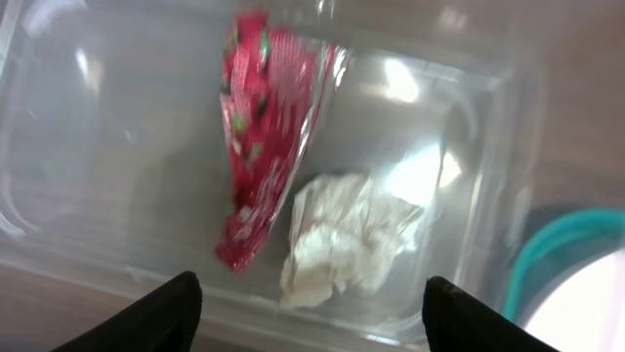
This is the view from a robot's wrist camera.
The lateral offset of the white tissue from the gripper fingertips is 1.9cm to the right.
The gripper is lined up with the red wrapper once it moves 1.7cm to the left and 5.2cm up.
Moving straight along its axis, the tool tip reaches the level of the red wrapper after 8.7cm.
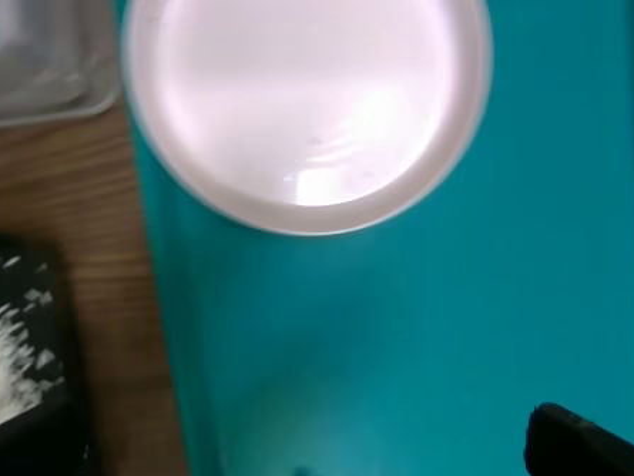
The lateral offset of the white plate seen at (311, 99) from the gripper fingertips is 0.2cm to the right.
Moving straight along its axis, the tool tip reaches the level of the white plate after 19.8cm.
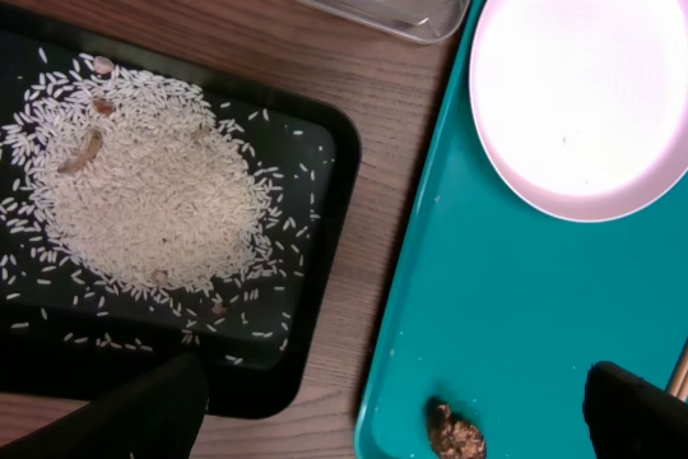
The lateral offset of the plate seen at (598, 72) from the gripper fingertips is 13.8cm to the right.
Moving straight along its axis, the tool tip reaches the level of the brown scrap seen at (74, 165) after 14.8cm.
